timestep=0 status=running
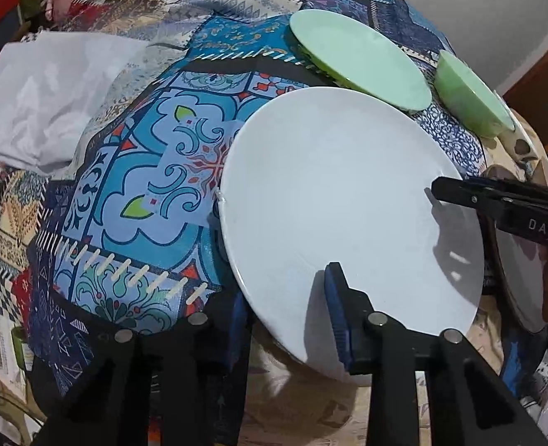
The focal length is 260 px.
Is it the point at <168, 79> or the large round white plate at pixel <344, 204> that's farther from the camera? It would be the point at <168, 79>.
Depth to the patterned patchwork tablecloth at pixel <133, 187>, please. The patterned patchwork tablecloth at pixel <133, 187> sits about 126 millimetres away.
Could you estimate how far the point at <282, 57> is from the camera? Roughly 195 millimetres from the viewpoint.
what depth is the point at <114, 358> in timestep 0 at 57 millimetres, roughly.
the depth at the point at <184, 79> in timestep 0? I'd estimate 177 millimetres.
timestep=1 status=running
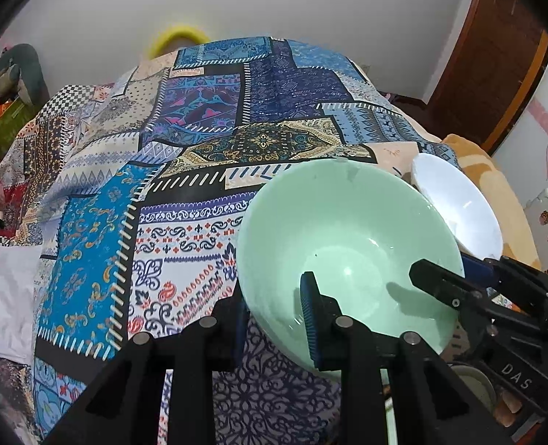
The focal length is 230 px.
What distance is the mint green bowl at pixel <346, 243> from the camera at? Around 167 millimetres.
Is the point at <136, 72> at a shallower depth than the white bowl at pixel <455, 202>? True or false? False
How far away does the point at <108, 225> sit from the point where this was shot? Approximately 179 millimetres.
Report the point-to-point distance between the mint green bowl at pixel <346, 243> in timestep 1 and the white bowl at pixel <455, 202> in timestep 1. Close to 180 millimetres.
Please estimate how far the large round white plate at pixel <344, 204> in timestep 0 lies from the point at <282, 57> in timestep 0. Just about 151 millimetres.
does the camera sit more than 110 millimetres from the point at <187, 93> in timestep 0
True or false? True
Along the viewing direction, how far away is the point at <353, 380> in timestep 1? Close to 50 millimetres.
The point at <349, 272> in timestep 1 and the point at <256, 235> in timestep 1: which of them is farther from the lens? The point at <349, 272> in timestep 1 is further.
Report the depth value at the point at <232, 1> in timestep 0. Maybe 316 millimetres.
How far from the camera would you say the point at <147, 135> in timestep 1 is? About 312 millimetres.
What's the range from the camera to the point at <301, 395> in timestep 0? Somewhere near 102 millimetres.
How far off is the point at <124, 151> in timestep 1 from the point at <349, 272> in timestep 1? Just about 373 millimetres.
